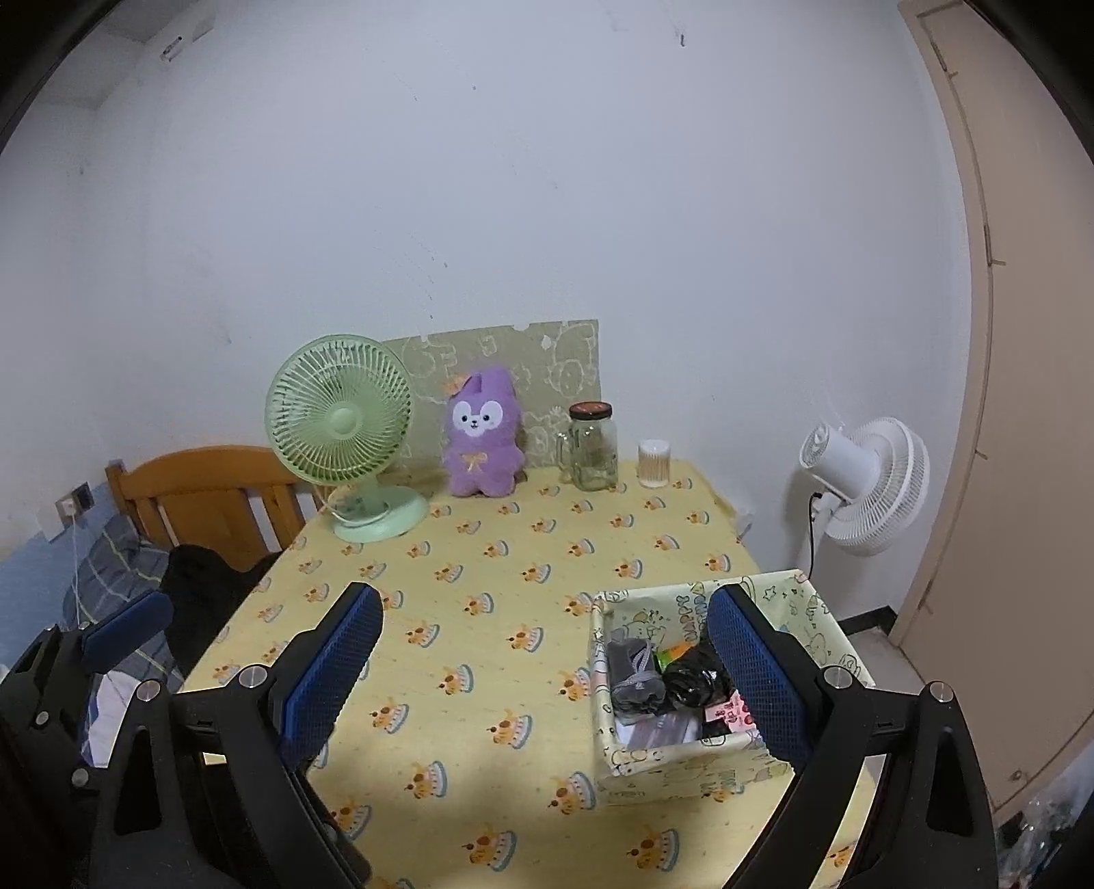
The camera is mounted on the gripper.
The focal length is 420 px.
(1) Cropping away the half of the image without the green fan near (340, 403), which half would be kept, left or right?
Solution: Left
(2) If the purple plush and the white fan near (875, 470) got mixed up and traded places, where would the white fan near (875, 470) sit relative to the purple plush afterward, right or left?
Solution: Left
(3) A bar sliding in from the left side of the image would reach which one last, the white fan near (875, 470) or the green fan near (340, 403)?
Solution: The white fan
